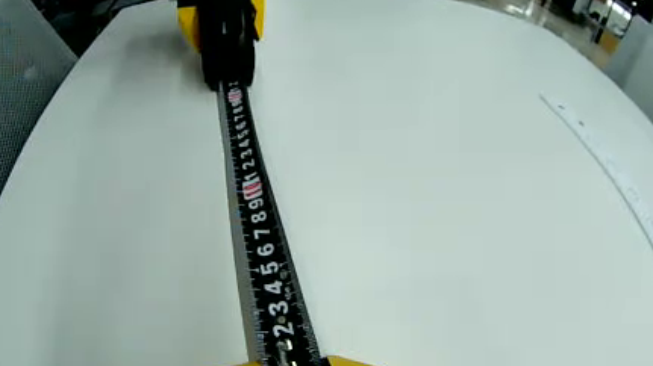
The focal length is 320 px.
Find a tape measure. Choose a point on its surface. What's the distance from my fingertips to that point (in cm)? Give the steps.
Where the fingertips would meet: at (305, 346), depth ≈ 12.5 cm
Tape measure: at (285, 345), depth ≈ 11.6 cm
Ahead = object depth - fingertip depth = 11.6 - 12.5 = -0.9 cm
Right of the fingertips ≈ -0.8 cm
Down from the fingertips ≈ -0.5 cm
Distance = √(ahead² + right² + down²) = √((-0.9)² + (-0.8)² + (-0.5)²) = 1.3 cm
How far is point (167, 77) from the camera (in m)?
0.264
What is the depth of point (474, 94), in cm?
26.8
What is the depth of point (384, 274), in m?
0.153
